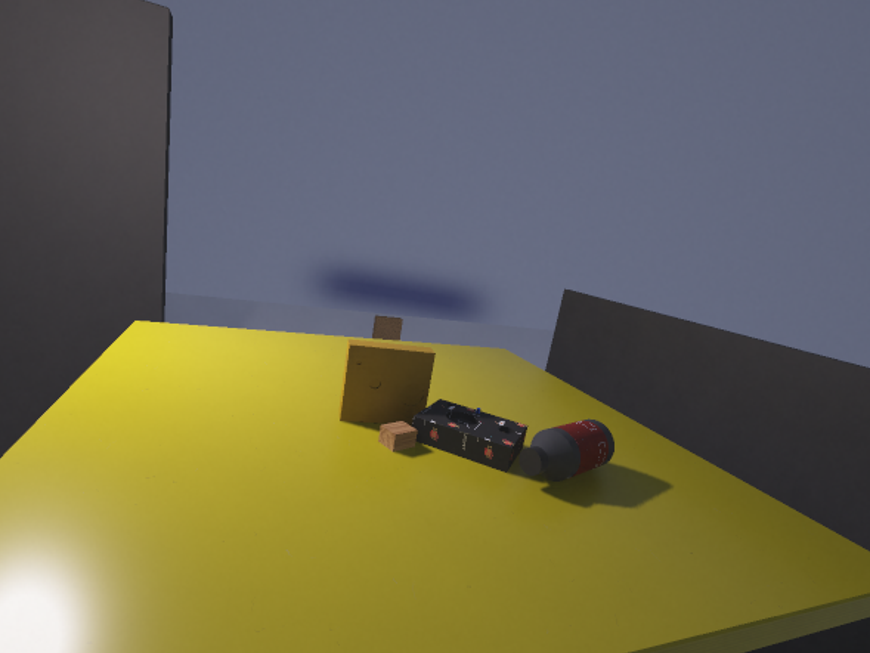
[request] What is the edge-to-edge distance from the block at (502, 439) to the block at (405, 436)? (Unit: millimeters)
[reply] 7
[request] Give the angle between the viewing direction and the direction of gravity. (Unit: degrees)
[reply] 80
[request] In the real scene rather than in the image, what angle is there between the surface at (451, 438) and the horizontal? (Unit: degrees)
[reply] 89
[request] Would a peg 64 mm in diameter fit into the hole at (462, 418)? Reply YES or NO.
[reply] NO
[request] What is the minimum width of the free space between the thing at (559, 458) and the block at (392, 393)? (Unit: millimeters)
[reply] 148
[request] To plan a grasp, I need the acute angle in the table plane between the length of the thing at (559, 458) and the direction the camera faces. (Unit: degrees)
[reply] 48
